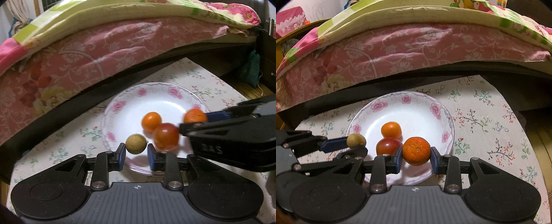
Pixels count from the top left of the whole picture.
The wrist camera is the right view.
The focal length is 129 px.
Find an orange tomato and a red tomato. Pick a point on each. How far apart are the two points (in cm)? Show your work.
Orange tomato: pixel (391, 130), depth ≈ 20.0 cm
Red tomato: pixel (388, 145), depth ≈ 16.9 cm
Offset across the image ≈ 1.9 cm
Depth offset = 20.0 - 16.9 = 3.1 cm
Total distance = √(offset across the image² + depth offset²) = √(1.9² + 3.1²) = 3.6 cm
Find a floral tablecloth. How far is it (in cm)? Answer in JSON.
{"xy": [483, 120], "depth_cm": 22.5}
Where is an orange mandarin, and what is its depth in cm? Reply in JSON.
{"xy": [416, 151], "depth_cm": 12.8}
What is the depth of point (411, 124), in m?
0.233
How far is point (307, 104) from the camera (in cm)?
28.6
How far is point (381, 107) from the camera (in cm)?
25.3
